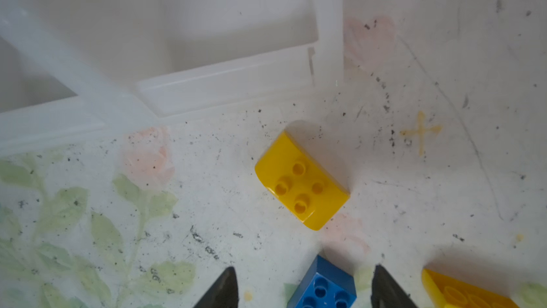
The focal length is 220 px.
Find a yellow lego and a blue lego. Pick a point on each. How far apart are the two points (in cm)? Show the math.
Yellow lego: at (289, 173), depth ~ 13.8 cm
Blue lego: at (322, 300), depth ~ 14.6 cm
Gap in the image plane ~ 8.2 cm
Depth gap = 14.6 - 13.8 = 0.8 cm
Straight-line distance = sqrt(gap in the image plane**2 + depth gap**2) = sqrt(8.2**2 + 0.8**2) = 8.2 cm
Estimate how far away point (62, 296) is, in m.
0.194
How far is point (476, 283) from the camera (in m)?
0.156
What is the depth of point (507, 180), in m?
0.144
